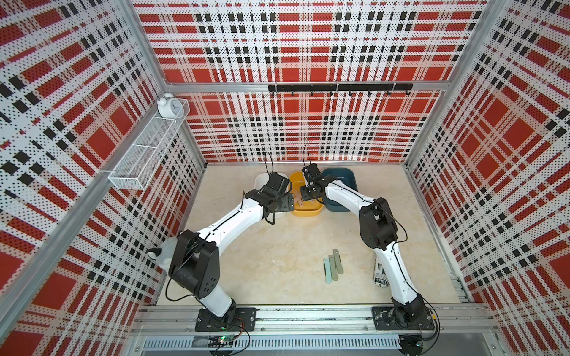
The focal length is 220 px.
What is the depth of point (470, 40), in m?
0.80
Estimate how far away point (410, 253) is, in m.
0.90
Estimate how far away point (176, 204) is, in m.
1.03
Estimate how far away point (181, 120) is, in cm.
87.8
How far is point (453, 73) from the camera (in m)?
0.88
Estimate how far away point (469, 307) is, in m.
0.78
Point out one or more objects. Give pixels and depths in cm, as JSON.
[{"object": "green circuit board", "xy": [227, 341], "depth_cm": 70.1}, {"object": "black hook rail", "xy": [330, 87], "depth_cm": 90.6}, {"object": "white alarm clock", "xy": [169, 107], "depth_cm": 81.0}, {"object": "white wire mesh shelf", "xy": [138, 163], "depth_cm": 71.8}]
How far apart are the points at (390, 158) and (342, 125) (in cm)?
38.3
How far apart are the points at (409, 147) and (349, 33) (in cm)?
69.5
